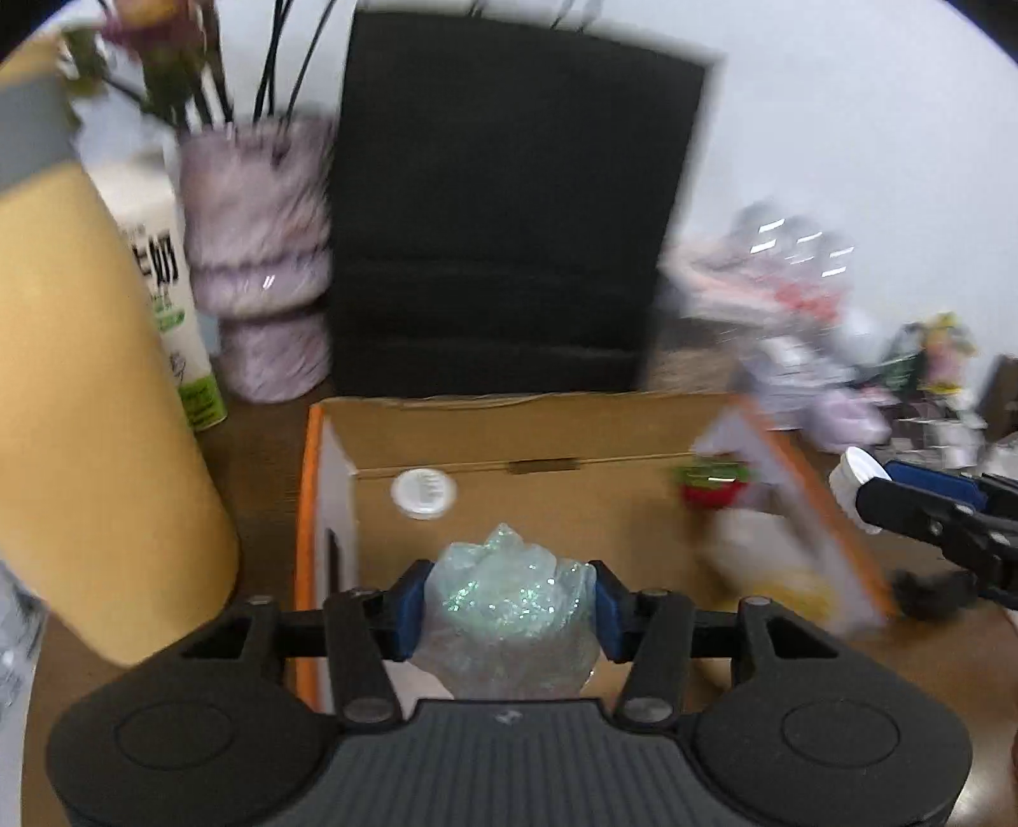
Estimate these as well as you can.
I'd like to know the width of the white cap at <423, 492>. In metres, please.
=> Around 0.045 metres.
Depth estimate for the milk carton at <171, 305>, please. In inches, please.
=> Around 10.3 inches.
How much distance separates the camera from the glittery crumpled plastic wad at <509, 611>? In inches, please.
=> Around 4.7 inches.
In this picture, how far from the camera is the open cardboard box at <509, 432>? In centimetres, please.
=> Around 32.6 centimetres.
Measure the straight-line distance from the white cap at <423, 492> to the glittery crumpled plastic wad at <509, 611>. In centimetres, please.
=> Around 20.1 centimetres.
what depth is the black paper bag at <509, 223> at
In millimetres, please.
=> Around 298 millimetres.
